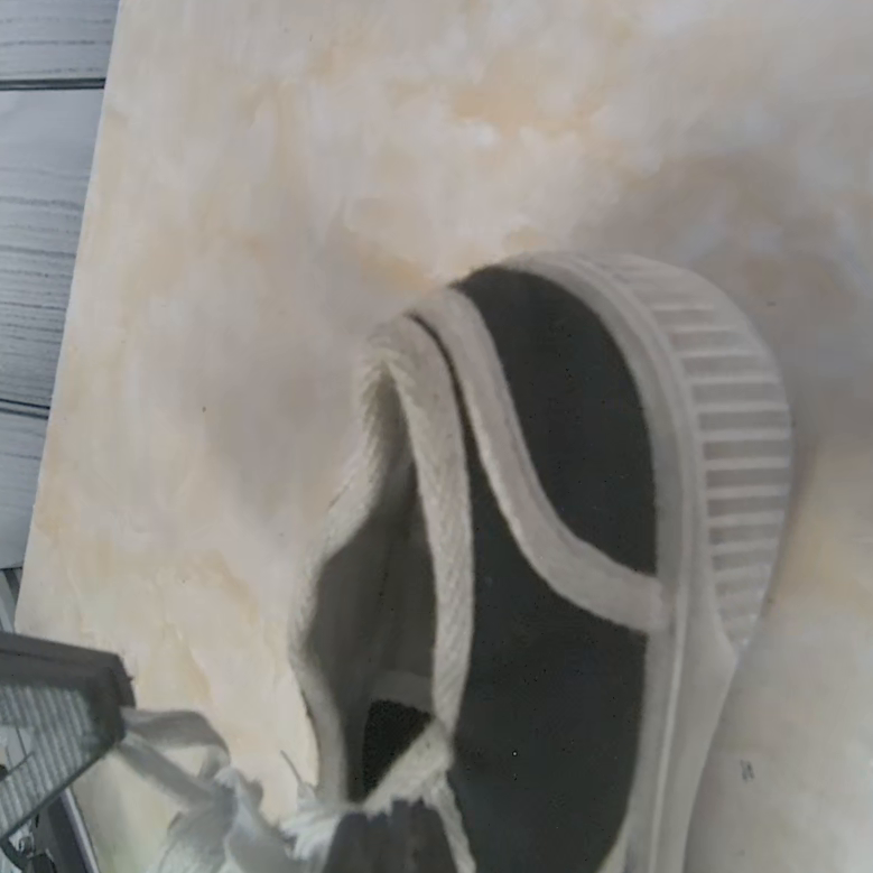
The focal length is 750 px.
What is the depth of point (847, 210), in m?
0.14
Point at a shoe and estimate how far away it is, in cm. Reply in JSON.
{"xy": [556, 518], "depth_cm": 11.1}
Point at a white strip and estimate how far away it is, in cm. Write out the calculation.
Pixel: (601, 584)
Endpoints: (418, 307), (629, 627)
Span in the image = sqrt((629 - 418)^2 + (627 - 307)^2) = 383 px
True span: about 5.6 cm
Depth = focal length * true span / span in the image = 750 * 5.6 / 383 = 11.0 cm
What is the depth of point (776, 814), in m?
0.14
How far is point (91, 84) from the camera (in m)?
0.49
